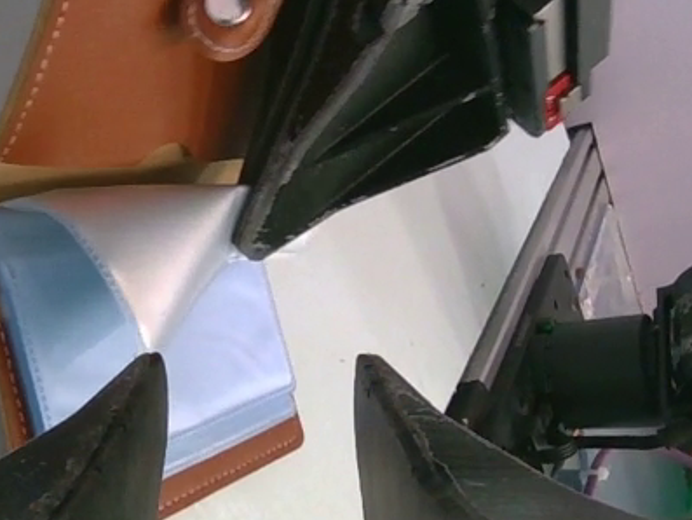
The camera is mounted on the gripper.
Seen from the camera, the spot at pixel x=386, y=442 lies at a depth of 4.1in.
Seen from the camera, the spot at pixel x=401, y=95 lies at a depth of 7.7in.
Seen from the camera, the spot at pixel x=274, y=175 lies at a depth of 7.7in.
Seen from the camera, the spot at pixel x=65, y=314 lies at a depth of 6.6in.
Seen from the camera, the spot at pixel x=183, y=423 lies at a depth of 7.9in.
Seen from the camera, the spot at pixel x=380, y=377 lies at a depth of 5.1in.
